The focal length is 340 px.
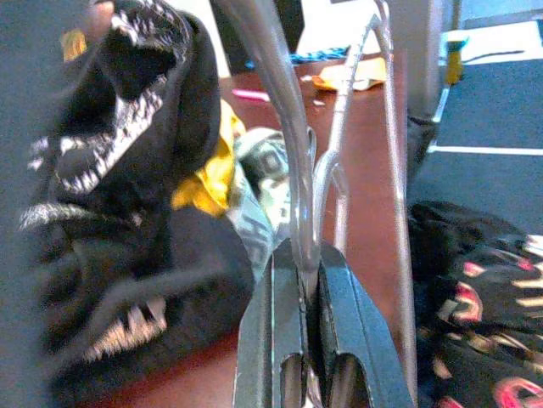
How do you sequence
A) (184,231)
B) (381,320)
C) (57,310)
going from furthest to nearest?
1. (184,231)
2. (57,310)
3. (381,320)

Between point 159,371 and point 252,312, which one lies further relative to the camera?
point 159,371

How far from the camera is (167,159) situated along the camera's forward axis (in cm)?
20.8

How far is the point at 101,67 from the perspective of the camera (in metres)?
0.20

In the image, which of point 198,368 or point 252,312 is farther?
point 198,368

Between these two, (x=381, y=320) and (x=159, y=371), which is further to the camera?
(x=159, y=371)

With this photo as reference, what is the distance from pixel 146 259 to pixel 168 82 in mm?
103

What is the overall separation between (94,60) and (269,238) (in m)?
0.15

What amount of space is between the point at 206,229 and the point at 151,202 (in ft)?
0.12

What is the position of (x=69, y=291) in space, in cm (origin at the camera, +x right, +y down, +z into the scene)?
(-10.2, 4.5, 17.1)

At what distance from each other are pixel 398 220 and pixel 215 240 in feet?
0.42

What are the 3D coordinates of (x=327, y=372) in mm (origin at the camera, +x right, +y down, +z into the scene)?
(11, 35, 70)

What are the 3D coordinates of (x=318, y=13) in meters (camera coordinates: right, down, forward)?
(0.134, -0.552, 1.006)

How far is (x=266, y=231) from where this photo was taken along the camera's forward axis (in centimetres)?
24.7

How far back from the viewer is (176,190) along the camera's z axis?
230mm

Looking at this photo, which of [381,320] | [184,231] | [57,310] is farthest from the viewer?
[184,231]

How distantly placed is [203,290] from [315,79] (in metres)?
0.45

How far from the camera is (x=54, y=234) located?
0.18 meters

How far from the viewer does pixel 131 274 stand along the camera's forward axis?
190 mm

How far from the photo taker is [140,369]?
180 mm

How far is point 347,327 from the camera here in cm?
6.9

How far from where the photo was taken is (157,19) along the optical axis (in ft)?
0.62
